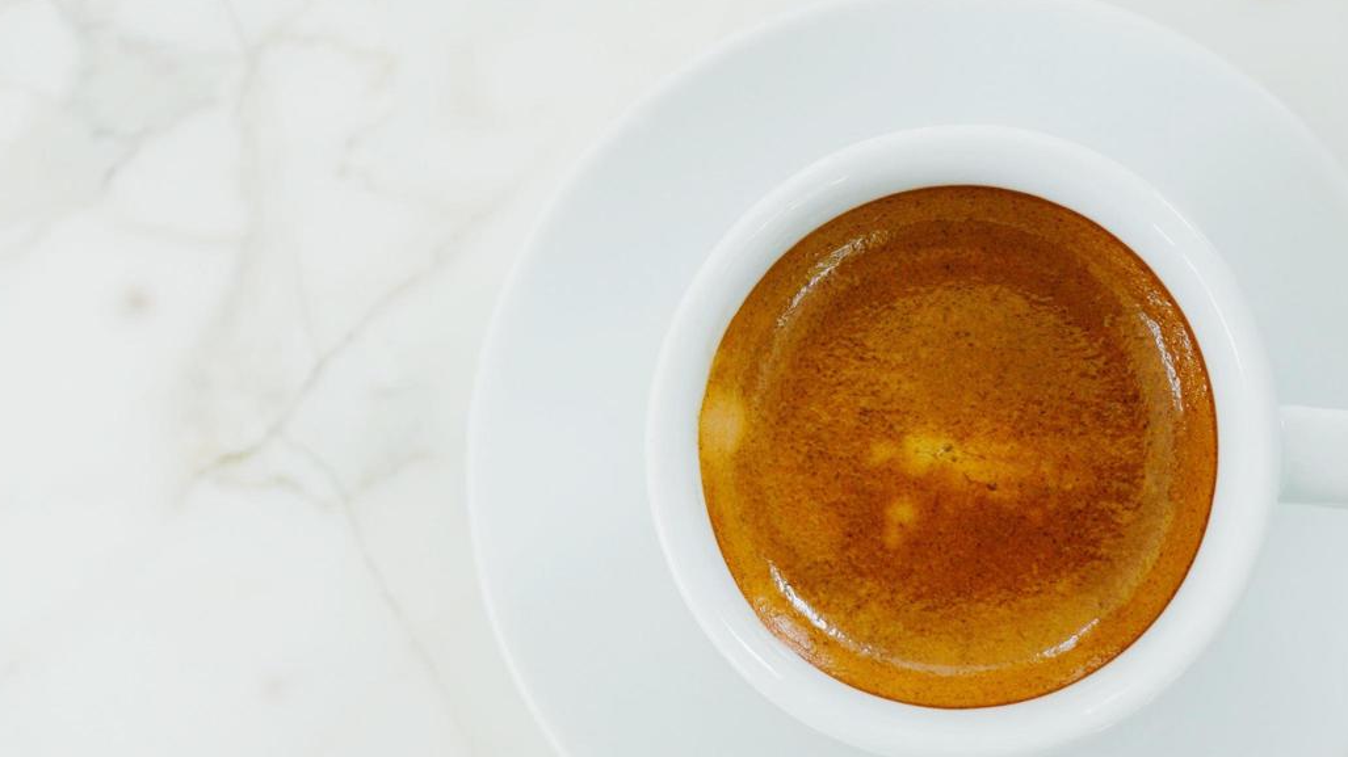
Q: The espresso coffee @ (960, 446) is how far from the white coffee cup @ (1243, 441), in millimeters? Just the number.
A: 37
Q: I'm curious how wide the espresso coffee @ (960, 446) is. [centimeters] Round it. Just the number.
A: 6
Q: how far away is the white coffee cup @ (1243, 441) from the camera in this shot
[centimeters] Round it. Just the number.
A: 19
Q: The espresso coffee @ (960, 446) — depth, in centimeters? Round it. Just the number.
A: 22
